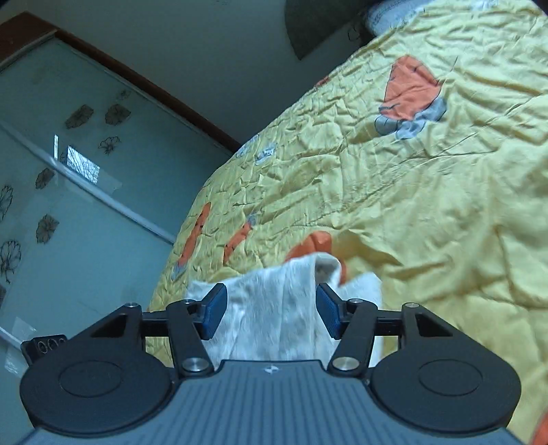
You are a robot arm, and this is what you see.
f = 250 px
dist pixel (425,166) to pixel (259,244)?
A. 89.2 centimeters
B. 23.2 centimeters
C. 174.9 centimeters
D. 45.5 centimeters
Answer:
B. 23.2 centimeters
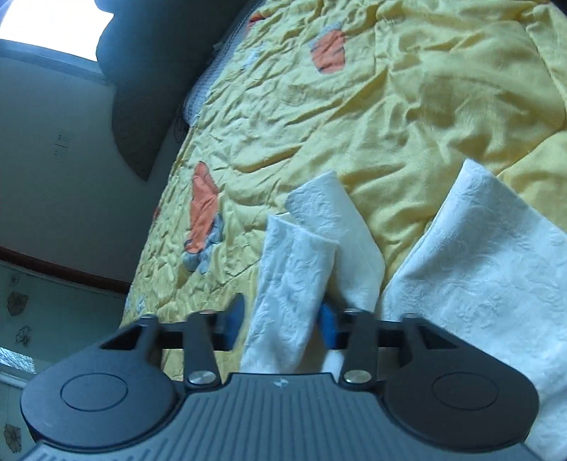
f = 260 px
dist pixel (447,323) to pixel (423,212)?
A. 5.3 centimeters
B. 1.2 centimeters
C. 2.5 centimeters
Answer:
A. 5.3 centimeters
